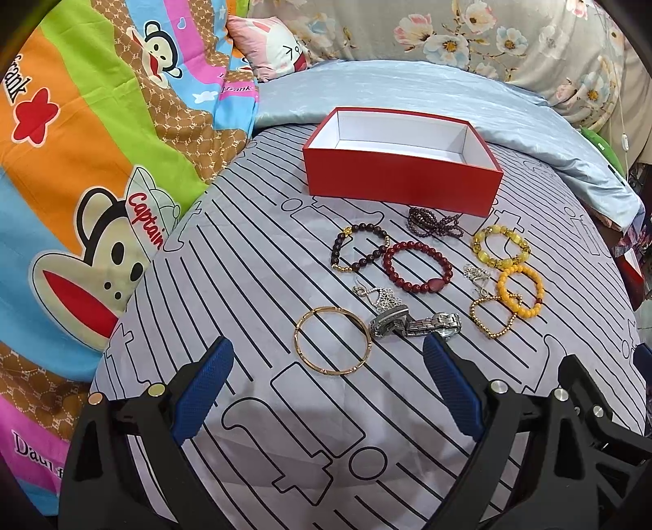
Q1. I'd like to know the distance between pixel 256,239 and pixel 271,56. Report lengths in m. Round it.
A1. I get 0.90 metres.

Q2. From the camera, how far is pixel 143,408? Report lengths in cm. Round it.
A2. I'd say 5 centimetres.

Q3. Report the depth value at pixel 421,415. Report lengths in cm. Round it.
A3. About 14 centimetres from the camera.

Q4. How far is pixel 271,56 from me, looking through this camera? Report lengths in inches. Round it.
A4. Depth: 28 inches.

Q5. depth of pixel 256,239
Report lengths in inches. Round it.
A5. Close to 10 inches.

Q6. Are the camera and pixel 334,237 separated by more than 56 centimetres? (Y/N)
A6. N

